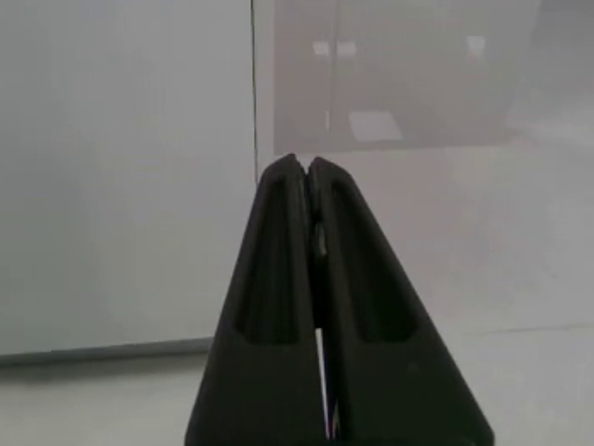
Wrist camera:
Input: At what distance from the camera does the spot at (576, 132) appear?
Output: around 122.8cm
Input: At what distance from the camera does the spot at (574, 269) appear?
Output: around 97.4cm
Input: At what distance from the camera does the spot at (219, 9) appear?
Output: around 44.4cm
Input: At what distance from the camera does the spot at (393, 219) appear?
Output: around 103.5cm
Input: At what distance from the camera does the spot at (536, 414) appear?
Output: around 78.5cm
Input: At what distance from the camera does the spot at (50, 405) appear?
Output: around 76.0cm
